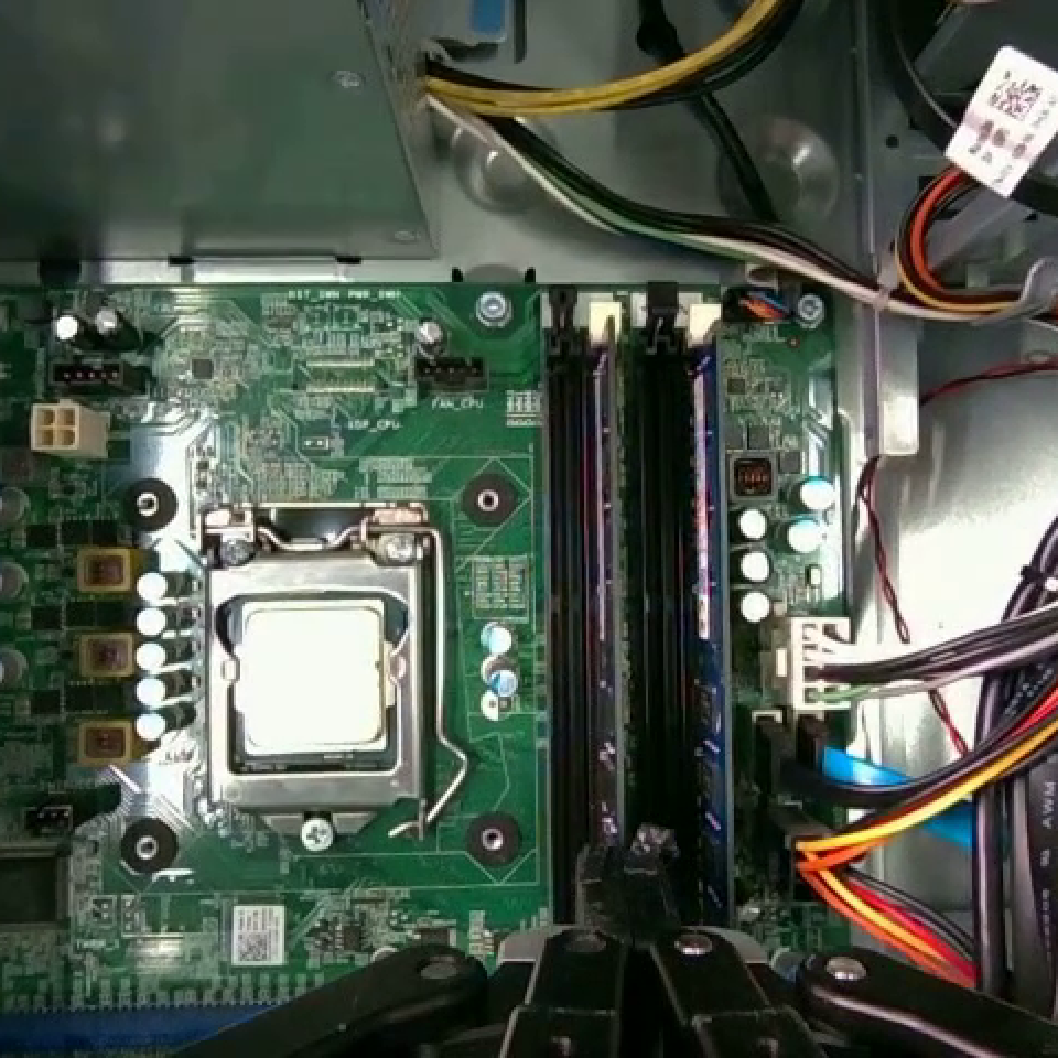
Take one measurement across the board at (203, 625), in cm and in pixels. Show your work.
Real span ≈ 15.7 cm
Edge pixels: (200, 289), (207, 1001)
Span in pixels = √((207 - 200)² + (1001 - 289)²) = 712 px
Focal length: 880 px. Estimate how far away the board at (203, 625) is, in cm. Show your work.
Depth = focal length × real span / span in pixels = 880 × 15.7 / 712 = 19.4 cm
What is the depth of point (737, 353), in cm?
20.0
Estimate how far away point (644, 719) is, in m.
0.193
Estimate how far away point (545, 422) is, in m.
0.196
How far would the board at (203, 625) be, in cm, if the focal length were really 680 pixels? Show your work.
Depth = focal length × real span / span in pixels = 680 × 15.7 / 712 = 15.0 cm
